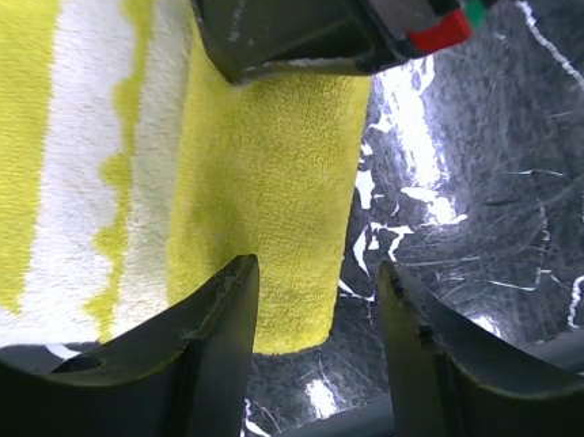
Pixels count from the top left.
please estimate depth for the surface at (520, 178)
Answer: 17.4 centimeters
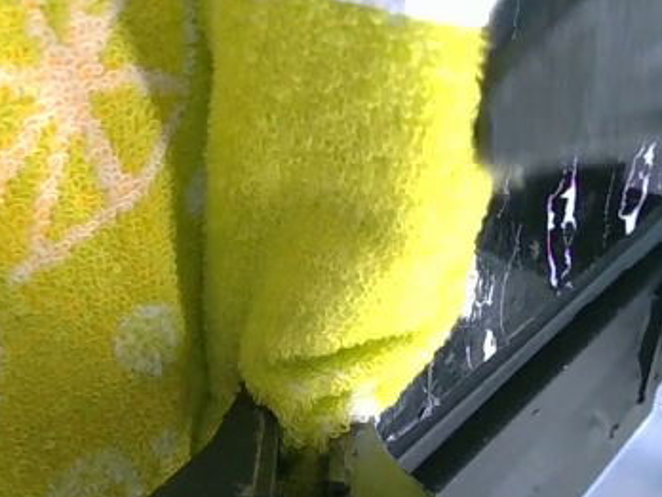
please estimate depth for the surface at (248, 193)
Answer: 11.8 centimeters
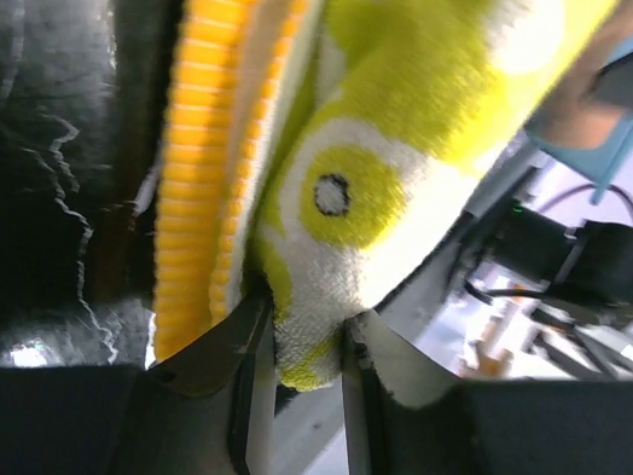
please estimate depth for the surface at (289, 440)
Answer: 28.0 centimeters
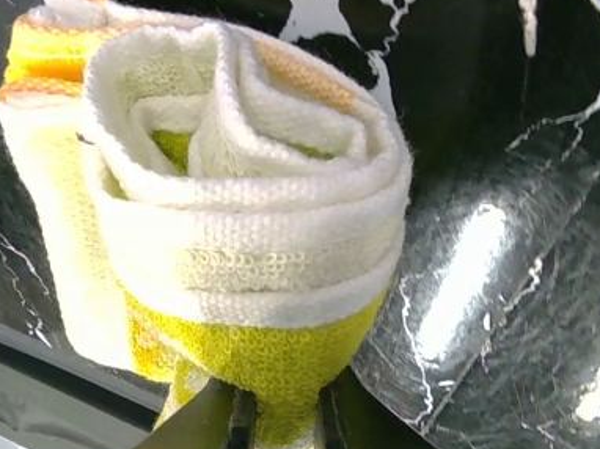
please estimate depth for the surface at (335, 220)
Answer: 9.1 centimeters
